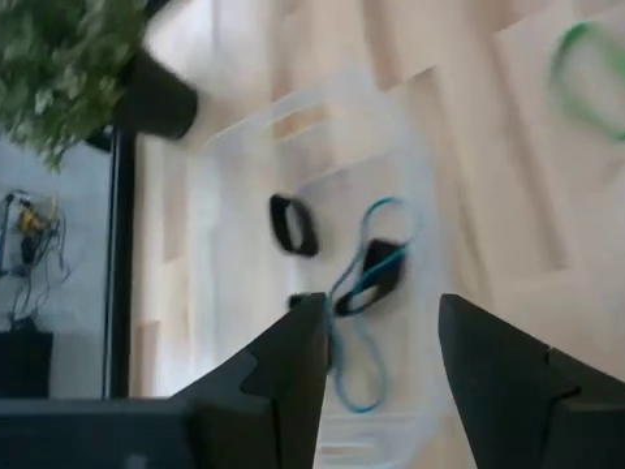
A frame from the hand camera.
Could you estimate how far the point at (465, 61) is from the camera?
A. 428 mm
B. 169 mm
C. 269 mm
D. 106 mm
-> C
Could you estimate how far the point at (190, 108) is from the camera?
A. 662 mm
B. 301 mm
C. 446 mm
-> C
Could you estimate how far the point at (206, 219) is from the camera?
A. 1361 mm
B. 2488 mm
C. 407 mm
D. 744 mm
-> C
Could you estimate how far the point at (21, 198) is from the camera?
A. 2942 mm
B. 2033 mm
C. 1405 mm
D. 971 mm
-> A
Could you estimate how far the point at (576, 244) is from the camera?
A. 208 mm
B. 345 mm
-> A
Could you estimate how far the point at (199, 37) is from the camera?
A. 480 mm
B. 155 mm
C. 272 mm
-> A
